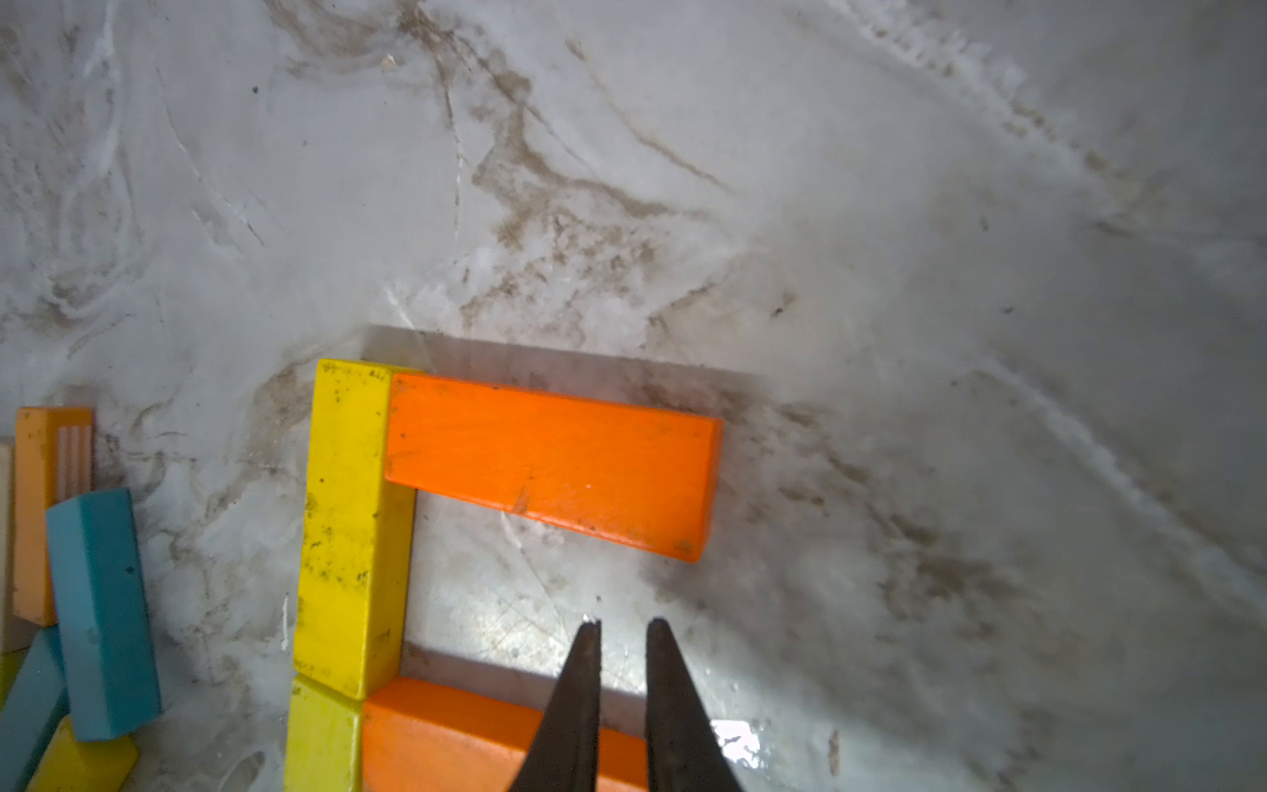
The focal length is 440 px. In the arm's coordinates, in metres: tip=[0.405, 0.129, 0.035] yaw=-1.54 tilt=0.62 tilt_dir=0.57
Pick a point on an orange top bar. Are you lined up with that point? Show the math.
Orange top bar: pixel (549, 466)
Going straight down, the gripper lands at: (651, 613)
Error right in the image ≈ -0.021 m
Error up in the image ≈ 0.035 m
Image right, in the arm's axes = (cos(yaw), sin(yaw)) = (cos(-1.54), sin(-1.54)) = (0.031, -1.000)
Image up, in the arm's axes = (-sin(yaw), cos(yaw)) = (1.000, 0.031)
Move = error right · image right + error up · image up = -0.021 · (0.031, -1.000) + 0.035 · (1.000, 0.031) = (0.034, 0.022) m
Target = tip + move = (0.405, 0.129) + (0.034, 0.022) = (0.439, 0.151) m
Distance to move = √(0.034² + 0.022²) = 0.040 m
Lined up (within 0.02 m)? 0.040 ≥ 0.02, so no
